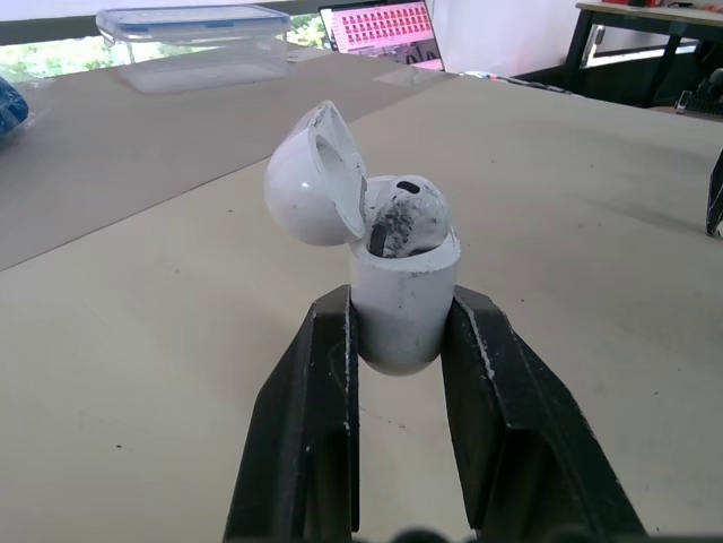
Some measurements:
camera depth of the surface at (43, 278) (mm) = 224
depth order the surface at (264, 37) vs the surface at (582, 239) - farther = surface at (264, 37)
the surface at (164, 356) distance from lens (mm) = 185
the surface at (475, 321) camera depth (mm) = 77
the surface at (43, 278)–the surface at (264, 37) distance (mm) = 421
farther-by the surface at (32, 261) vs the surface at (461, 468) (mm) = 159
